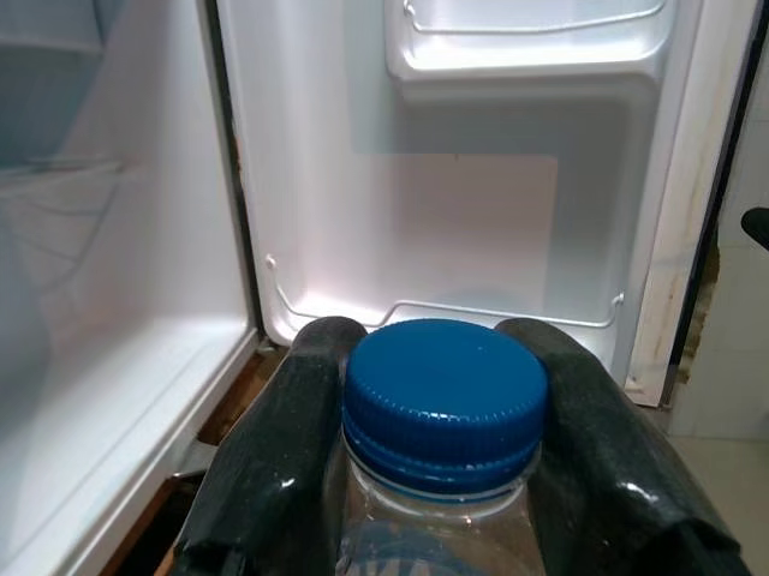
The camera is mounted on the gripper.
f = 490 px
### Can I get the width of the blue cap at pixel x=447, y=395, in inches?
Probably around 1.1 inches.

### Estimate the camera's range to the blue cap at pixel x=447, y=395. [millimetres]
Roughly 64 millimetres.

